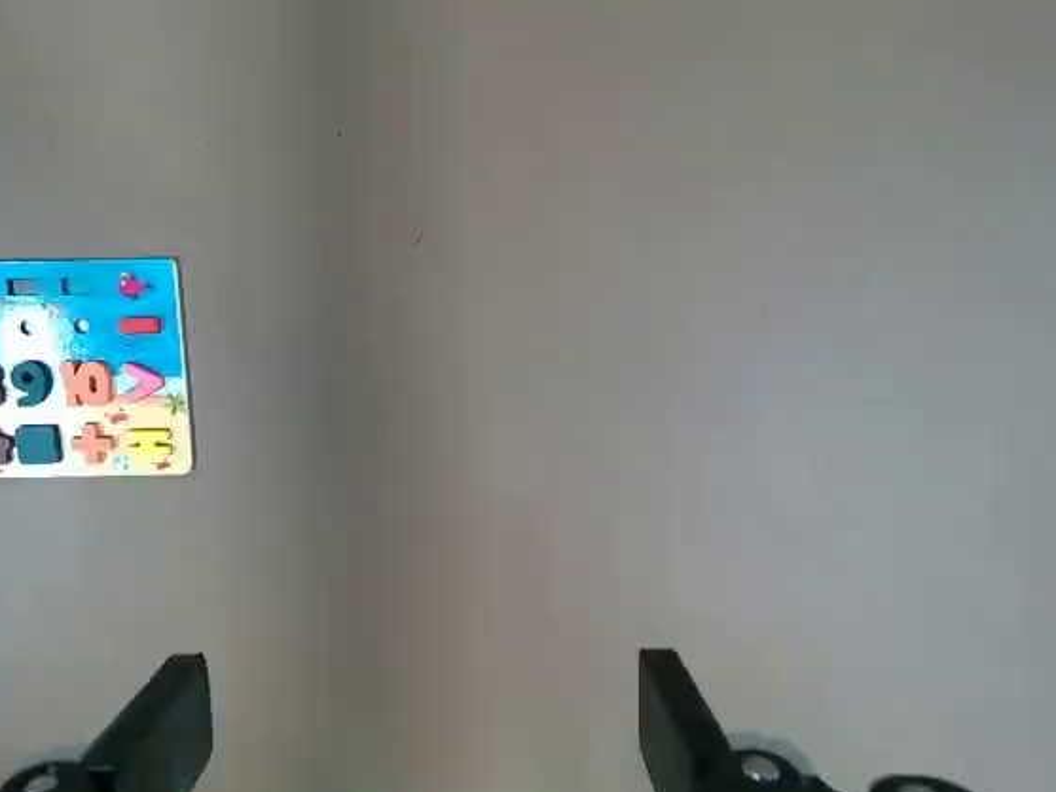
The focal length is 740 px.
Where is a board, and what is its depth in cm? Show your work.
Pixel: (6, 370)
Endpoints: (24, 262), (27, 476)
Apparent span = sqrt((27 - 24)**2 + (476 - 262)**2) = 214 px
True span ~ 17.8 cm
Distance from the camera = focal length * true span / apparent span = 740 * 17.8 / 214 = 61.6 cm
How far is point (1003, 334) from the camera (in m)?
0.60
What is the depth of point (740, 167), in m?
0.58
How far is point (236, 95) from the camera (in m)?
0.57
